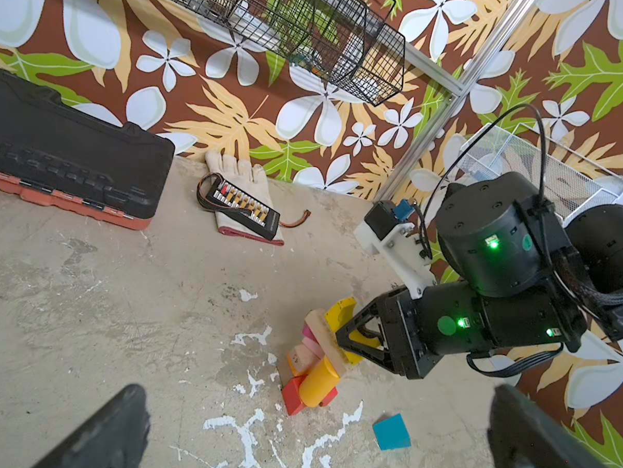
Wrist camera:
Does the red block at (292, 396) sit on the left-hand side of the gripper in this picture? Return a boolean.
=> true
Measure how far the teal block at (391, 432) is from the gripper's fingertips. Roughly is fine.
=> 44 cm
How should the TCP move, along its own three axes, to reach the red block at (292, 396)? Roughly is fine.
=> 3 cm to the left; 29 cm down; 22 cm forward
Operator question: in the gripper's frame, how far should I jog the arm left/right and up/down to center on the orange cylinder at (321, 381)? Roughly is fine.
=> 1 cm to the right; 25 cm down
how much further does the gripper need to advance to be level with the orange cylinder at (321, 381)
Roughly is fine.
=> 21 cm
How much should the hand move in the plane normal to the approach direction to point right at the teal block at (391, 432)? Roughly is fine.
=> 10 cm to the right; 37 cm down
